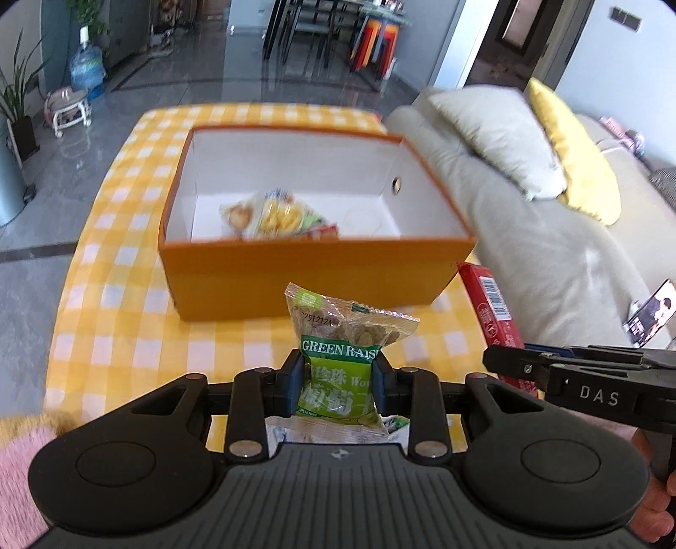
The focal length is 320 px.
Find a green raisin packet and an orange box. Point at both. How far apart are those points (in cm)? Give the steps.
Green raisin packet: pixel (341, 334), depth ≈ 14.1 cm
Orange box: pixel (397, 250), depth ≈ 27.4 cm
Offset across the image ≈ 7.2 cm
Depth offset = 27.4 − 14.1 = 13.3 cm
Total distance = √(offset across the image² + depth offset²) = √(7.2² + 13.3²) = 15.1 cm
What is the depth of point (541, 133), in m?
0.699
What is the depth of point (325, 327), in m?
0.143
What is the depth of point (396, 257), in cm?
28.3
